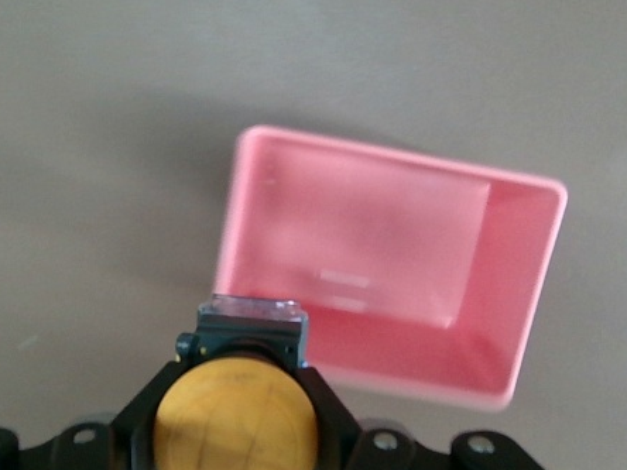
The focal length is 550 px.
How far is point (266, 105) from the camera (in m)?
0.299
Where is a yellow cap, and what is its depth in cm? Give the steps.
Pixel: (236, 439)
Edge pixels: (154, 439), (317, 439)
Span in the image = 317 - 154 = 163 px
True span ≈ 3.7 cm
Depth = focal length * true span / span in the image = 550 * 3.7 / 163 = 12.5 cm
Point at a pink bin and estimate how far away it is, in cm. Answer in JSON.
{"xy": [411, 256], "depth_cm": 31.0}
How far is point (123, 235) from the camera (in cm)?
31.5
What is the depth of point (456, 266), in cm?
31.0
